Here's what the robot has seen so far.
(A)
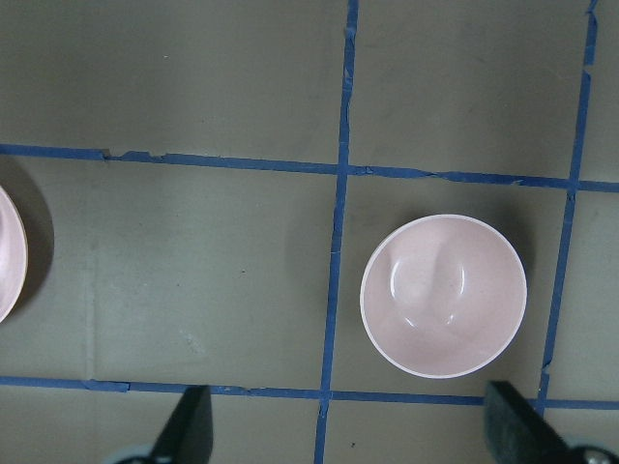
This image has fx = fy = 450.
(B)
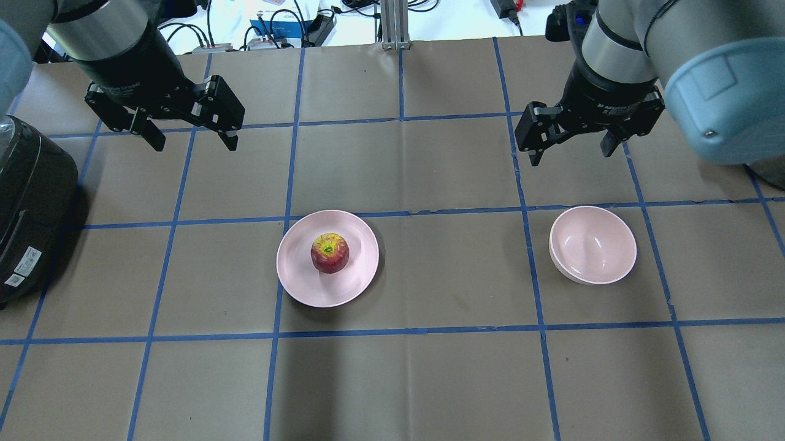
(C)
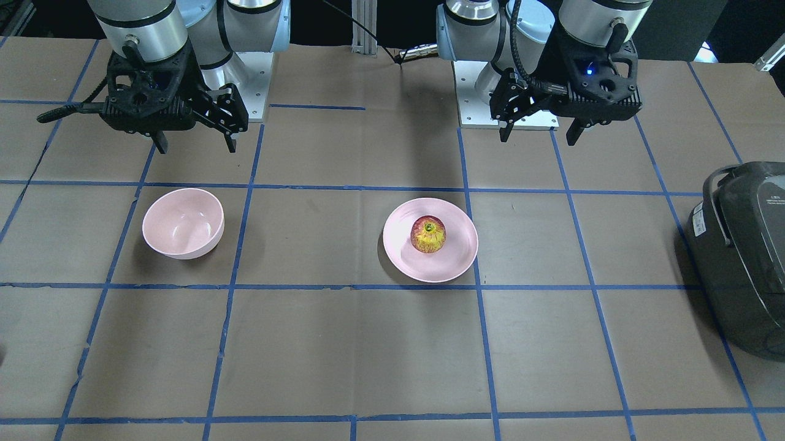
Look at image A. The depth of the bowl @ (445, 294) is 0.459 m.
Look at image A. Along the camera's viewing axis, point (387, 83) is 0.431 m out.
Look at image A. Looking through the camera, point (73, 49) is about 0.419 m away.
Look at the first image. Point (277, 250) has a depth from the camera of 0.451 m.
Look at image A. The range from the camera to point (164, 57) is 0.422 m.
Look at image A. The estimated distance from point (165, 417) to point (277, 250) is 0.214 m.
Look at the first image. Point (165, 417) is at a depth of 0.471 m.
